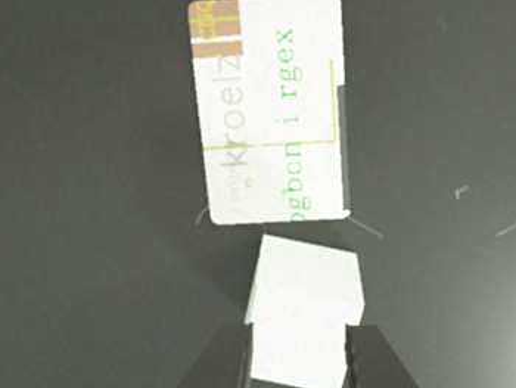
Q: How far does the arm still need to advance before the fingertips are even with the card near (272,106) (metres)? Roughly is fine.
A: The card near (272,106) is 0.10 m ahead.
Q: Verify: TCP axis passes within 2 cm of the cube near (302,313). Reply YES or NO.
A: NO
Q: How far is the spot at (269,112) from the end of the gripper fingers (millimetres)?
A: 104 mm, roughly.
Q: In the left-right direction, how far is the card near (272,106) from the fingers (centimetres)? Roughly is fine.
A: It's 1 cm left.
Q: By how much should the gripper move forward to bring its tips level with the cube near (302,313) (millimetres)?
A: That'd be 63 mm.
